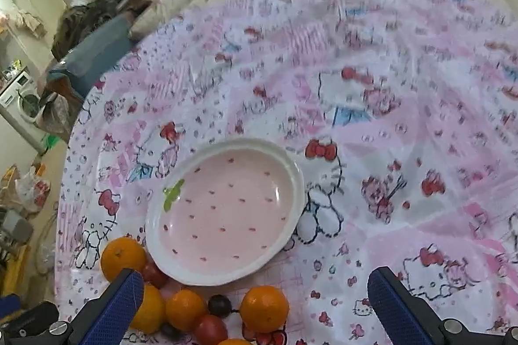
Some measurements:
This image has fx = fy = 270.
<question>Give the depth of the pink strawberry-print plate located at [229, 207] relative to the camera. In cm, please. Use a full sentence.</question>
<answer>The camera sees the pink strawberry-print plate located at [229, 207] at a depth of 33.1 cm.</answer>
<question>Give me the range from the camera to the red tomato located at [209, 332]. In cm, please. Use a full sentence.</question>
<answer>Seen from the camera, the red tomato located at [209, 332] lies at a depth of 22.6 cm.</answer>
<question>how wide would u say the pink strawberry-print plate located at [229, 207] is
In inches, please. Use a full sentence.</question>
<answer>In reality, the pink strawberry-print plate located at [229, 207] is 7.6 in wide.</answer>
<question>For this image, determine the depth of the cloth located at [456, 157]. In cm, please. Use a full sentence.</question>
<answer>Relative to the camera, the cloth located at [456, 157] sits at a depth of 24.0 cm.</answer>
